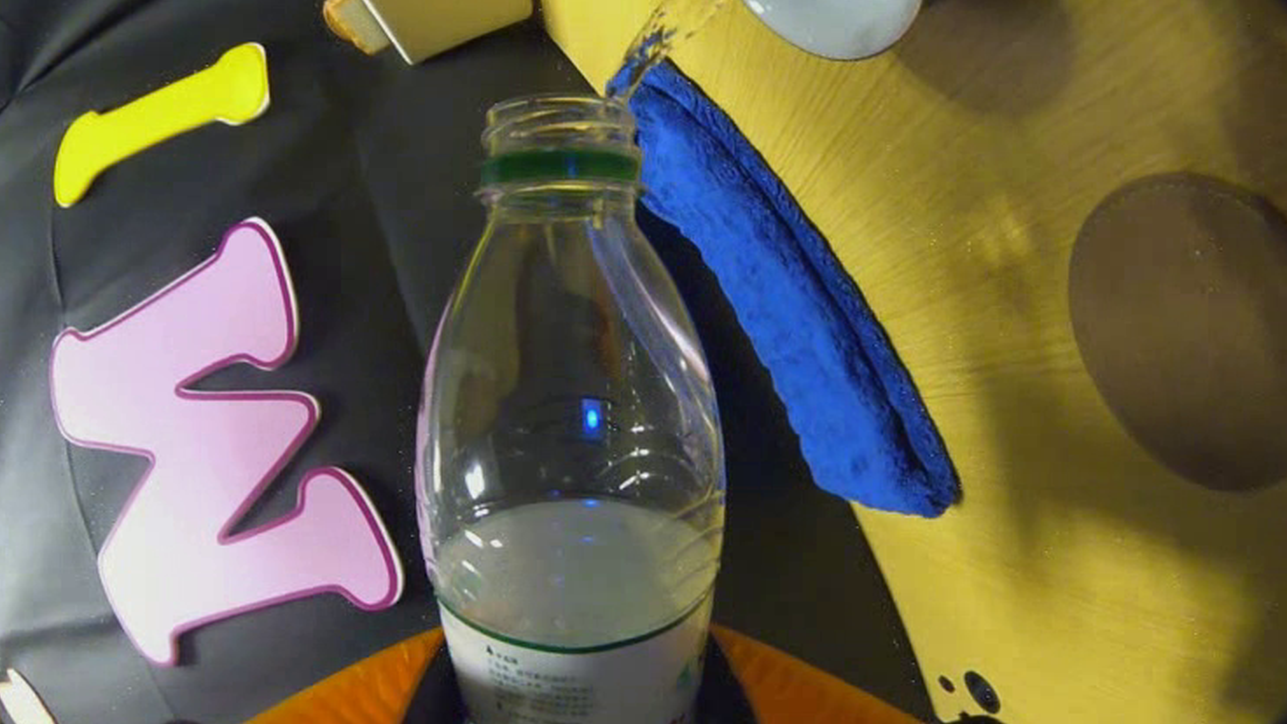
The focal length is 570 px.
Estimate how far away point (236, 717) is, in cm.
31.6
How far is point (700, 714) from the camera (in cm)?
11.0
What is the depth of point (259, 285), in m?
0.41
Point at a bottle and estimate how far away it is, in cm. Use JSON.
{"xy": [569, 467], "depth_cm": 8.8}
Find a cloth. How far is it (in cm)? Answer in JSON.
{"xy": [793, 294], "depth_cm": 27.2}
